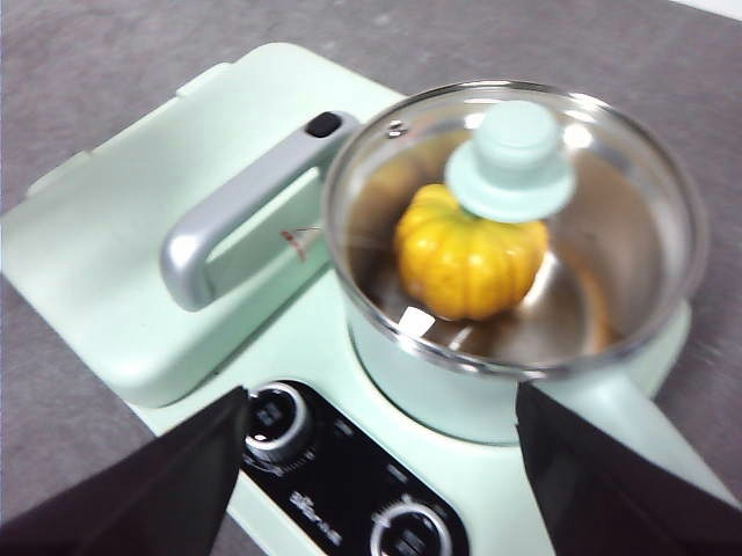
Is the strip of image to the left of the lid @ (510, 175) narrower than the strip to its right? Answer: no
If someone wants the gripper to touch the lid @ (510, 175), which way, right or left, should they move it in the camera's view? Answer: right
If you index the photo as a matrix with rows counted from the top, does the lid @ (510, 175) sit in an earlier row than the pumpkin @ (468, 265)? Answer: yes
